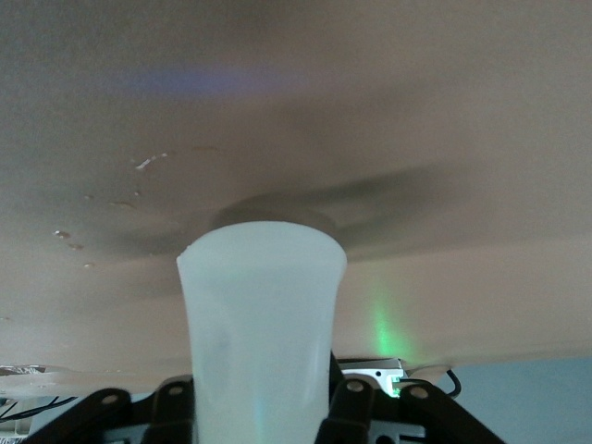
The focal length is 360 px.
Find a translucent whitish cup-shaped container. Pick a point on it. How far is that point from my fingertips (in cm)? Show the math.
Where the fingertips would meet: pixel (274, 353), depth ≈ 16.4 cm
Translucent whitish cup-shaped container: pixel (260, 281), depth ≈ 11.5 cm
Forward = object depth - fingertip depth = 11.5 - 16.4 = -4.9 cm
Right of the fingertips ≈ -0.1 cm
Down from the fingertips ≈ -4.1 cm
Distance = √(forward² + right² + down²) = √((-4.9)² + (-0.1)² + (-4.1)²) = 6.4 cm
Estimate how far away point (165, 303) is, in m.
0.240
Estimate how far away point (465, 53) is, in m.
0.077
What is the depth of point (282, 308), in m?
0.114
